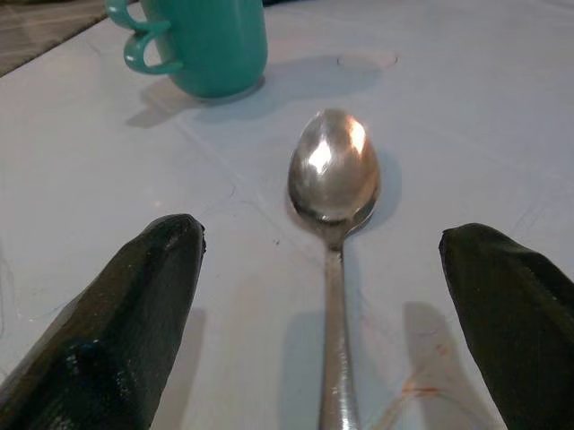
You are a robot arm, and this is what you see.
How far off is the spot at [153, 153] from the spot at [127, 294] in cm?
Answer: About 15.3 centimetres.
Let me know the depth of the spoon located at [333, 179]. Give it in cm.
Answer: About 15.0 centimetres.
Between the spot at [504, 263] and the spot at [361, 38], how far is it in cm?
Answer: About 27.0 centimetres.
